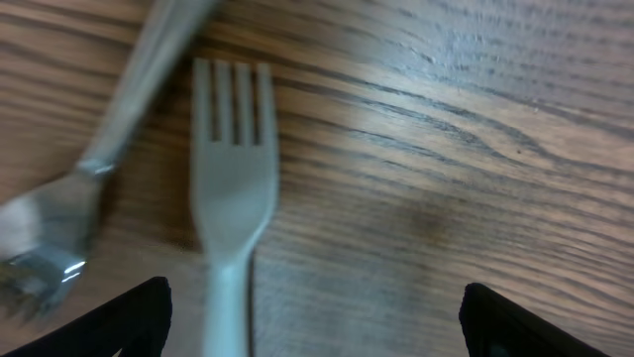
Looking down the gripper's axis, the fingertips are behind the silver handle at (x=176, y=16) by 1.2 inches.
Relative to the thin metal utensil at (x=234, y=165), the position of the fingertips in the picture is lower.
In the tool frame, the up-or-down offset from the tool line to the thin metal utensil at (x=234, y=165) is 1.3 inches up.
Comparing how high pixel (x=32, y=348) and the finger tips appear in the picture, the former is lower.
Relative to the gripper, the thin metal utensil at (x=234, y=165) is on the left.
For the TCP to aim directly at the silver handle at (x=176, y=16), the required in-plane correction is 1.5 inches left and 2.9 inches up.
